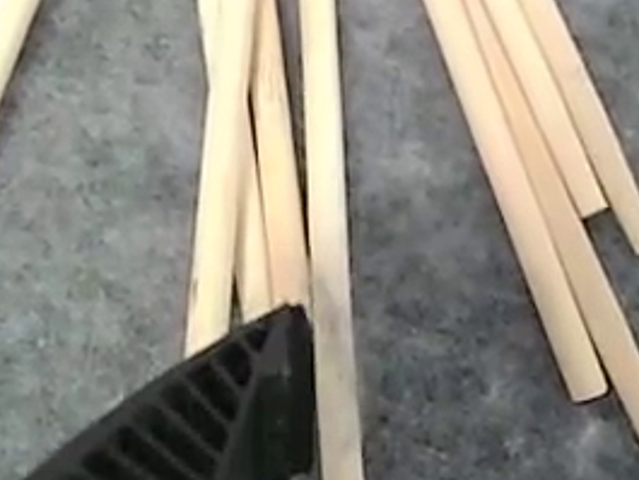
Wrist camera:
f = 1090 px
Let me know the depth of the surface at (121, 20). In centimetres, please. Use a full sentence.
The surface at (121, 20) has a depth from the camera of 17.3 centimetres.
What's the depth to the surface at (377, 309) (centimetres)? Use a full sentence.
The range from the camera to the surface at (377, 309) is 16.3 centimetres.
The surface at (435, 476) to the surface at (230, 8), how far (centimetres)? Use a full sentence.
A straight line from the surface at (435, 476) to the surface at (230, 8) would be 7.6 centimetres long.
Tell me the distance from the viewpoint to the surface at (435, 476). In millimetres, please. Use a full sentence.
The estimated depth of the surface at (435, 476) from the camera is 157 millimetres.
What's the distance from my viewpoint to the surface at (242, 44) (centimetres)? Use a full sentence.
The z-distance from the camera to the surface at (242, 44) is 16.6 centimetres.
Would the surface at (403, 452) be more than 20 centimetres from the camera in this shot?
no
